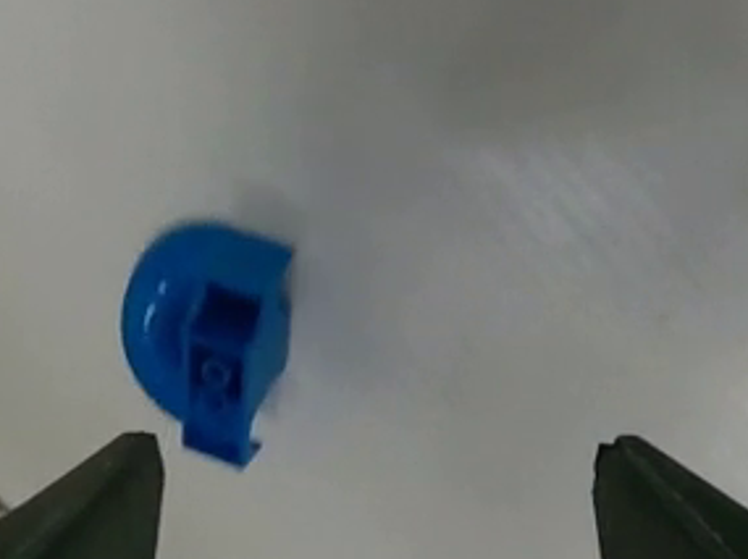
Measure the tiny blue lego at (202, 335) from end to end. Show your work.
True size ≈ 4.5 cm
Endpoints: (176, 419), (237, 229)
Apparent size = √((237 − 176)² + (419 − 229)²) = 200 px
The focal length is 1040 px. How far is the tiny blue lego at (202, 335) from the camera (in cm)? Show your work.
Distance from the camera = focal length × true size / apparent size = 1040 × 4.5 / 200 = 23.4 cm
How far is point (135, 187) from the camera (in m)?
0.23
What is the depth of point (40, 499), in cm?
11.5
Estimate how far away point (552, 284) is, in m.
0.20
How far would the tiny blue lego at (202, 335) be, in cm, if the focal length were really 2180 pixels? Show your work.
Distance from the camera = focal length × true size / apparent size = 2180 × 4.5 / 200 = 49.0 cm
